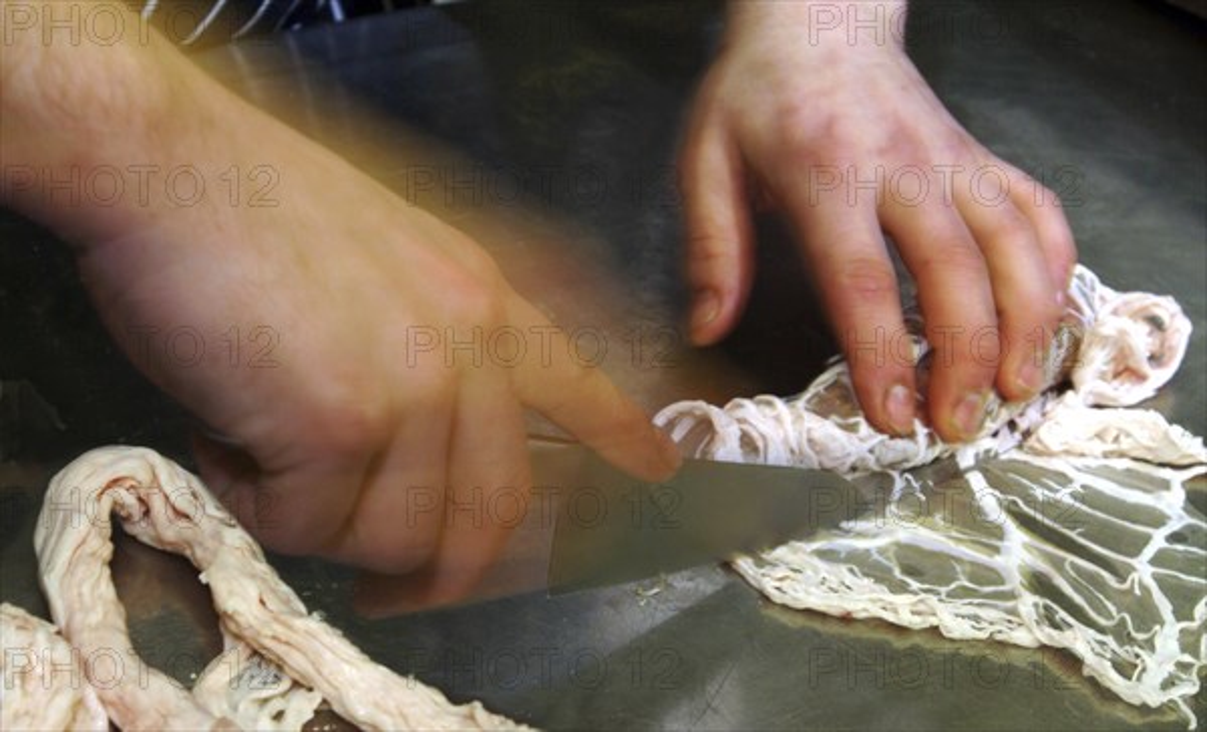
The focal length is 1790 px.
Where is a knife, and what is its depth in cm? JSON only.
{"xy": [638, 525], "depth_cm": 58.1}
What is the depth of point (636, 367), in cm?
57.4
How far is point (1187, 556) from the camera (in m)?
0.65
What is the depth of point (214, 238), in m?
0.48
